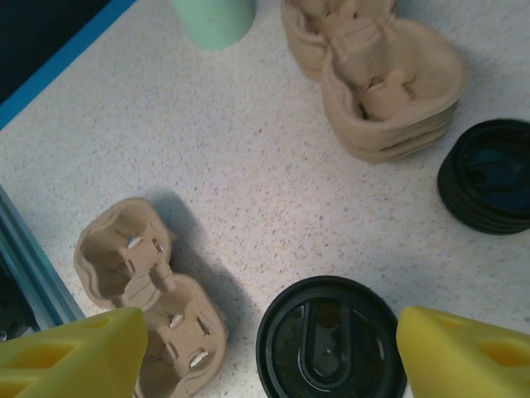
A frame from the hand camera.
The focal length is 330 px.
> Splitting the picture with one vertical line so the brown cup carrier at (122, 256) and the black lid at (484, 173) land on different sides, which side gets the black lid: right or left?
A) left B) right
B
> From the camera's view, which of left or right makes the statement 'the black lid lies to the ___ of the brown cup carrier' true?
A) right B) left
A
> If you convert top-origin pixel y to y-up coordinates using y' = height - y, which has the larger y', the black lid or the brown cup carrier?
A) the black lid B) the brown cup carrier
A
